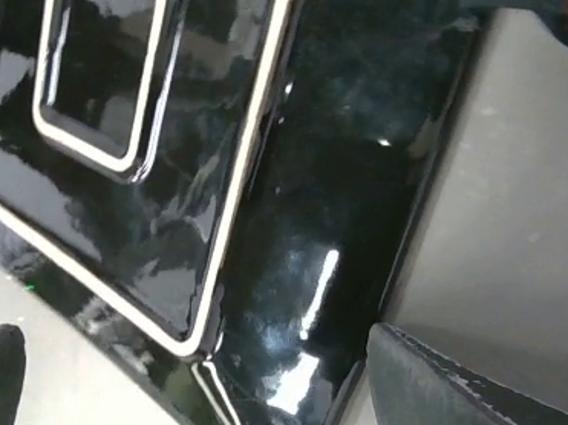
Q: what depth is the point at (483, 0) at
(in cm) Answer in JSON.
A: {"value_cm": 12}
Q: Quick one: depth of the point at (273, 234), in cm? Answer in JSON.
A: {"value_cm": 16}
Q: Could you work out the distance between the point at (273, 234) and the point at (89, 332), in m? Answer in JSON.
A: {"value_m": 0.10}
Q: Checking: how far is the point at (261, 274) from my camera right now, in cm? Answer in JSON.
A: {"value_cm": 16}
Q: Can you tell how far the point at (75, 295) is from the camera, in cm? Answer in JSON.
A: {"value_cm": 22}
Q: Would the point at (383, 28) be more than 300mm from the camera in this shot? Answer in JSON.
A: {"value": false}
